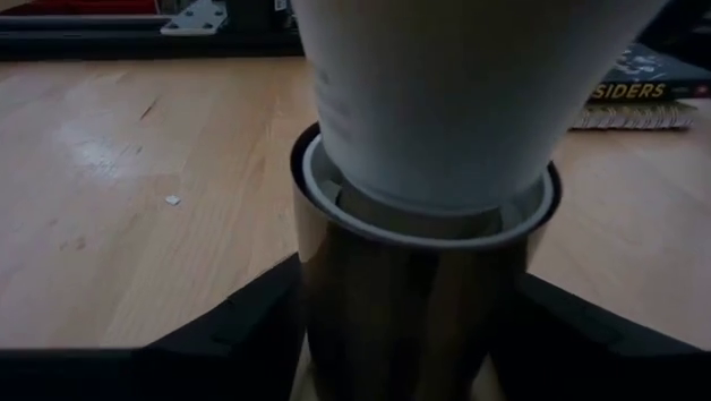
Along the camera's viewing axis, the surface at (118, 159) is 0.196 m out.
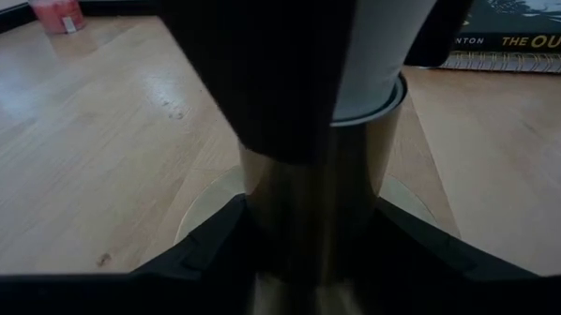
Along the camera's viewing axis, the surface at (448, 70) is 0.245 m out.
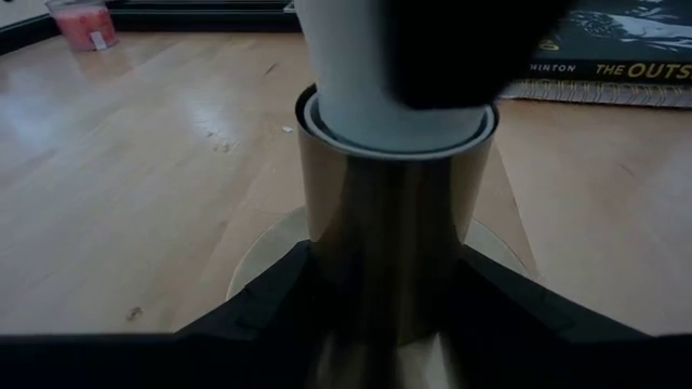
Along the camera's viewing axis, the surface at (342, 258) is 0.077 m out.
